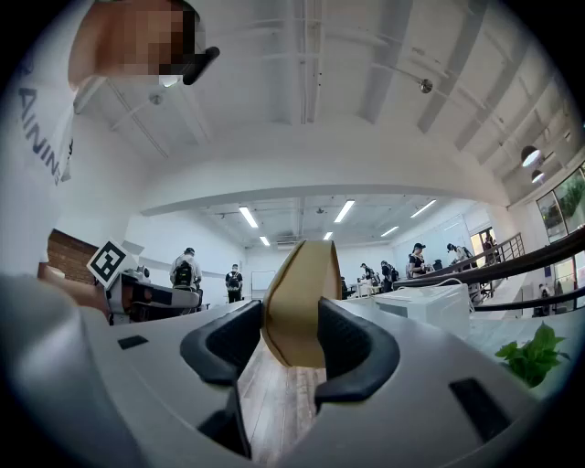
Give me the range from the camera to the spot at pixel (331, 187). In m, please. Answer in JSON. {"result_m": 1.492}
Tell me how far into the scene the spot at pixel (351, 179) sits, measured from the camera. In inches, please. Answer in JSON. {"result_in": 57.7}
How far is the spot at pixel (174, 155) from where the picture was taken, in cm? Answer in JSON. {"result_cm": 171.3}
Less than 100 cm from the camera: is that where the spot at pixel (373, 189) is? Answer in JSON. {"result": false}
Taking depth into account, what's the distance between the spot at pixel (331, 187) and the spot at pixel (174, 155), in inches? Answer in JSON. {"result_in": 99.6}
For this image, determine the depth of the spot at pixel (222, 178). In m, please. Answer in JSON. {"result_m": 1.507}
